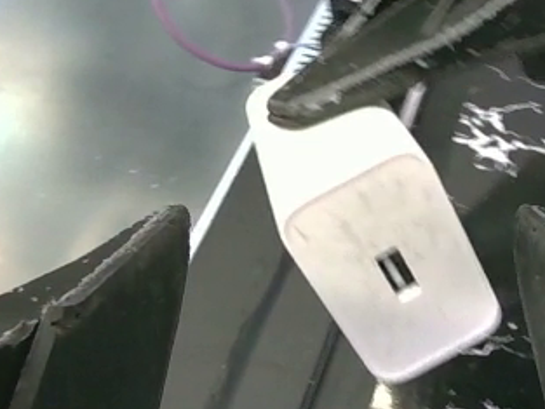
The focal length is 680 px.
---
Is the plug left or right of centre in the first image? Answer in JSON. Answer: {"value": "right"}
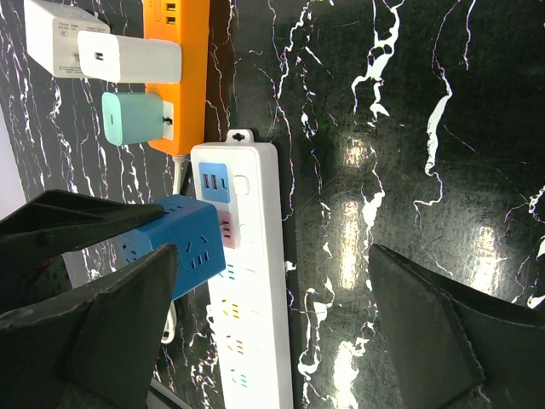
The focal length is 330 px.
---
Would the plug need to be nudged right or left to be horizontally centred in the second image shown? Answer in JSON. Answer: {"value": "right"}
